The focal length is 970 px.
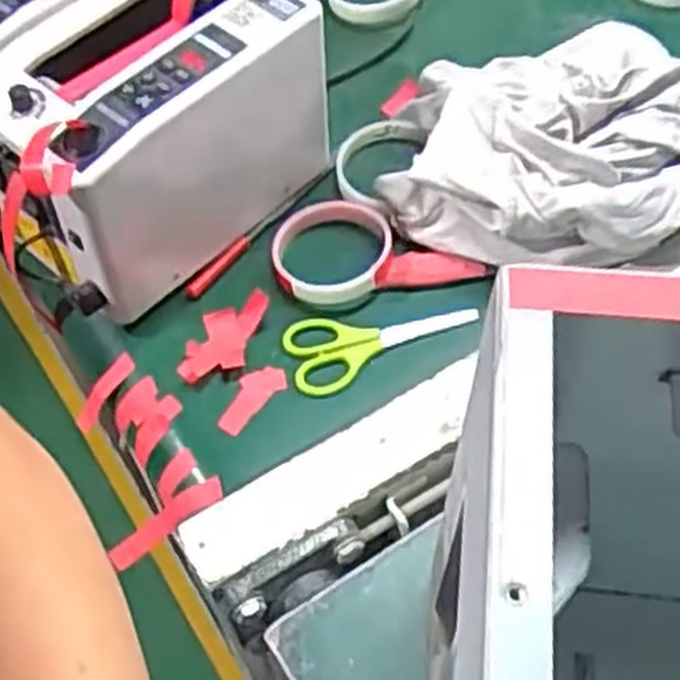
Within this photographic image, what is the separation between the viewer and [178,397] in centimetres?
63.5

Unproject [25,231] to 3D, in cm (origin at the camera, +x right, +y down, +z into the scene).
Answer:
(-21.7, -7.4, 65.5)

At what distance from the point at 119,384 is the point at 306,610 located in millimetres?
205

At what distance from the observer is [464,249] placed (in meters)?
0.675

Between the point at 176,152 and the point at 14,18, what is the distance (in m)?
0.140

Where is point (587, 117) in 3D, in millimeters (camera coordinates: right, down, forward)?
(165, -149, 668)

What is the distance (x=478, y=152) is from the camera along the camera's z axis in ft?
2.219

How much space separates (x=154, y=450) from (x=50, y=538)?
0.341 m

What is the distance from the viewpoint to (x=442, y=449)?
605 millimetres

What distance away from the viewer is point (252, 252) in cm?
70.4

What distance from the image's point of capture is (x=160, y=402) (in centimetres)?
63.4

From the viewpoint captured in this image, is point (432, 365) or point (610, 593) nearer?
point (610, 593)

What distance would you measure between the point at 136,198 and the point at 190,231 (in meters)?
0.071

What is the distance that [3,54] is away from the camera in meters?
0.611

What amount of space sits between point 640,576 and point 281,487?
0.698ft

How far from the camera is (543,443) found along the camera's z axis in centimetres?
28.1

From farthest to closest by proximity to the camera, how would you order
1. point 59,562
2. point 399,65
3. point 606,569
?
1. point 399,65
2. point 606,569
3. point 59,562

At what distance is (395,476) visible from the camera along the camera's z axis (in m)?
0.598

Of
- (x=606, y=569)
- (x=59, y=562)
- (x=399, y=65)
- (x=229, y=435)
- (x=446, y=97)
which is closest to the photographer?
(x=59, y=562)

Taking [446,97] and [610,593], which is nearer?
[610,593]

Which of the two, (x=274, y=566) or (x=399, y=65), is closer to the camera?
(x=274, y=566)

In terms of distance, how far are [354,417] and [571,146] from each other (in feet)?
0.768

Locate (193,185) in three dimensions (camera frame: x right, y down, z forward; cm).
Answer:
(-9.8, -10.3, 64.1)
